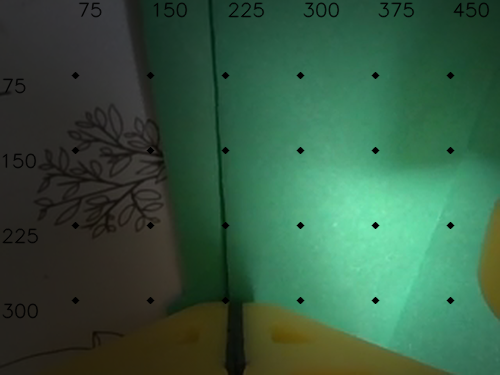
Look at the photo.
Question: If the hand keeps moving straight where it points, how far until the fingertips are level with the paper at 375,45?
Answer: 0.8 cm

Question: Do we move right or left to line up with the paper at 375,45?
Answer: right

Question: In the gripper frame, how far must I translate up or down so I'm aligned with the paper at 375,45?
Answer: up by 4.3 cm

